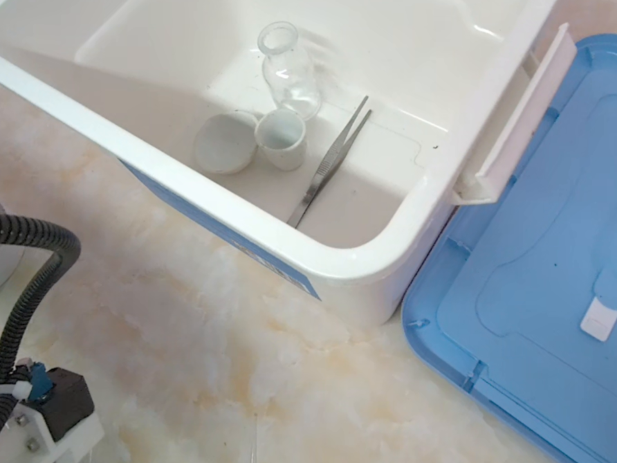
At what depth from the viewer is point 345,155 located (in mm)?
425

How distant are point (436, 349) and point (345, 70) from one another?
256mm

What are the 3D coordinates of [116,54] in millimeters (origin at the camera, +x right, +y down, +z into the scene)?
(-156, -136, 399)

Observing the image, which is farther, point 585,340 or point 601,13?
point 601,13

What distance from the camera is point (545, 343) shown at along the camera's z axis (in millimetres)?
317

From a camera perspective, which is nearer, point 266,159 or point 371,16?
point 371,16

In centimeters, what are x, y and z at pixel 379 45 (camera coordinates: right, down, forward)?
(6.1, -14.6, 39.0)

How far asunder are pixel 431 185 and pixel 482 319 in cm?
17.2

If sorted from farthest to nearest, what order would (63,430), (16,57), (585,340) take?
(16,57) > (585,340) > (63,430)

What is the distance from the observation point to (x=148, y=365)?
14.97 inches

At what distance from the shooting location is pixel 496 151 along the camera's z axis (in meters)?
0.201

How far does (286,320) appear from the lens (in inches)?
14.62

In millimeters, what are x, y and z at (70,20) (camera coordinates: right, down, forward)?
(-175, -147, 364)

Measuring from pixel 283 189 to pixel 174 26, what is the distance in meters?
0.168

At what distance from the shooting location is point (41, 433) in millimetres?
269

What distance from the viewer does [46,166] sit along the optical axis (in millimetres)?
498

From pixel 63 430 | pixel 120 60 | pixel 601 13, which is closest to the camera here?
pixel 63 430

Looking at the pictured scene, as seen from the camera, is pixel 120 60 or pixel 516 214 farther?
pixel 120 60

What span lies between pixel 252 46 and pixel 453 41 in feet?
0.774

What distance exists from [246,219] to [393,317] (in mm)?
183

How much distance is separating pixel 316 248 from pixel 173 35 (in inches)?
12.41

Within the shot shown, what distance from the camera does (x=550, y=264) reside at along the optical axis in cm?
34.0

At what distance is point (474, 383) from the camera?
0.316m
